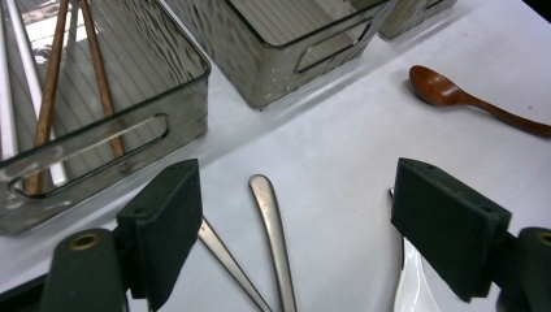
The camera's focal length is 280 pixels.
How far is the fork at <226, 259> from where the picture was taken?
A) 468 millimetres
B) 195 millimetres
C) 302 millimetres
=> B) 195 millimetres
What is the distance between the camera and the spot at <442, 259>?
A) 45 millimetres
B) 136 millimetres
C) 79 millimetres
D) 26 millimetres
=> C) 79 millimetres
Which has the larger depth value, the knife at <273, 234> or the white table at <337, 150>?
A) the knife
B) the white table
=> B) the white table
